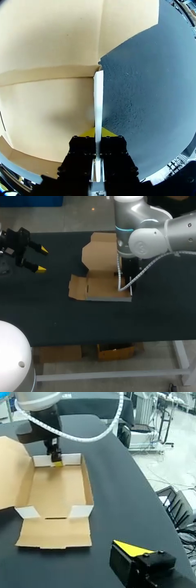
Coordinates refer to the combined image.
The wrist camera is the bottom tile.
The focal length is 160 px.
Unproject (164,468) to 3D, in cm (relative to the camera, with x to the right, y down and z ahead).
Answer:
(84.7, -25.9, 189.9)

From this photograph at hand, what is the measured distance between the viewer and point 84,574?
256 millimetres

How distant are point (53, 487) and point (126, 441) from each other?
1632mm

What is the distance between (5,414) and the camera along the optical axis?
2812 mm

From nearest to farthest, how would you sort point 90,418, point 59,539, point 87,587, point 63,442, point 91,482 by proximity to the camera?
1. point 87,587
2. point 59,539
3. point 91,482
4. point 63,442
5. point 90,418

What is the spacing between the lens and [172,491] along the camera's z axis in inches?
57.76

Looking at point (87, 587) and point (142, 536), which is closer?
point (87, 587)

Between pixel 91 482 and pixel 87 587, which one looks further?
pixel 91 482

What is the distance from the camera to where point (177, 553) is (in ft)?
0.982

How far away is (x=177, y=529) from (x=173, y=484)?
2.364ft

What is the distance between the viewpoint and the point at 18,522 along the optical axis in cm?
31.3

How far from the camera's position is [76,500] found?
376 millimetres

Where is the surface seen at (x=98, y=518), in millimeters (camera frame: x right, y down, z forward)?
(2, 61, 345)

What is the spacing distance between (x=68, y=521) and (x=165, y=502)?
120.0 centimetres

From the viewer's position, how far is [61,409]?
3.871 feet

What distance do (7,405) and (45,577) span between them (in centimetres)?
247.6

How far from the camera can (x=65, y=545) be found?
0.288 m

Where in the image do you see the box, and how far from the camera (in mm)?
(52, 497), 374 mm
